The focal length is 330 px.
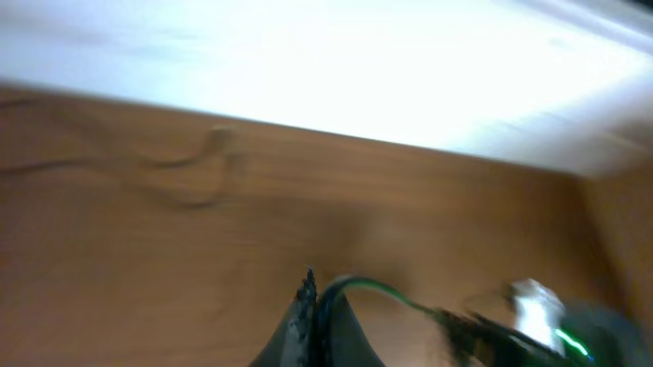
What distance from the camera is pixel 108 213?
482 millimetres

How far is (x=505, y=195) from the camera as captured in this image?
0.81m

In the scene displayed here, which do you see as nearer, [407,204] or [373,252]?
[373,252]

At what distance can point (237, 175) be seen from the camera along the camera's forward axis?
57.8 centimetres

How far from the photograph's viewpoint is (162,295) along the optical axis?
0.47 metres

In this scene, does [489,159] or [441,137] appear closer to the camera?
[441,137]

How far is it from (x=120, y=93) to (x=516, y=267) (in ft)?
2.80

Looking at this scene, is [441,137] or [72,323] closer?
[72,323]

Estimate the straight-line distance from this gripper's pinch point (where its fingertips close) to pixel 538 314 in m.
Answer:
0.42

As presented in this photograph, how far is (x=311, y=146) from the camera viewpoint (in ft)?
2.16

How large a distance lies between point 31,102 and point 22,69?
47mm

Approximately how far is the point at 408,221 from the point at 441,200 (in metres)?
0.11

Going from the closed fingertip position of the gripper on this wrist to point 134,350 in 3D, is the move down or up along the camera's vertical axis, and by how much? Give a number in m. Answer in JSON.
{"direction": "down", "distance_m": 0.184}

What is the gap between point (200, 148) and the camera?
0.57 meters

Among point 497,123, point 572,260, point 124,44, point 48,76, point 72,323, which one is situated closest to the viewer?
point 72,323

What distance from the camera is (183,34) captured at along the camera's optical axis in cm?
44.0

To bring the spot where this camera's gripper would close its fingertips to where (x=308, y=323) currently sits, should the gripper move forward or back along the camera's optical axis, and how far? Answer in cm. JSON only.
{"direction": "back", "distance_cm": 2.6}

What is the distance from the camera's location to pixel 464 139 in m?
0.73

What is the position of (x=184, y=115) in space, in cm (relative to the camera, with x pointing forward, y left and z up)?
(58.7, 25.5, 12.2)

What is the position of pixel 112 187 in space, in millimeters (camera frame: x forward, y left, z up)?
(498, 325, -4)

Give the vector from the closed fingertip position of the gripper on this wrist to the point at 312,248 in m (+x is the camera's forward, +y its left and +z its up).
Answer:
(0.480, 0.025, -0.077)

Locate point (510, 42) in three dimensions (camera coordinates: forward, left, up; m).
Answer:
(0.479, -0.267, 0.207)

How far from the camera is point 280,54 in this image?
1.581 ft

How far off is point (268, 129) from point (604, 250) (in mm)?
920

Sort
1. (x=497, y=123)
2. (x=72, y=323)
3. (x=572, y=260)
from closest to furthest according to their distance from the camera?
(x=72, y=323) → (x=497, y=123) → (x=572, y=260)

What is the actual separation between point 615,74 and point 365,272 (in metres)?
0.55

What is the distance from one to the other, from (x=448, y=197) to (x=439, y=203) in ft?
0.11
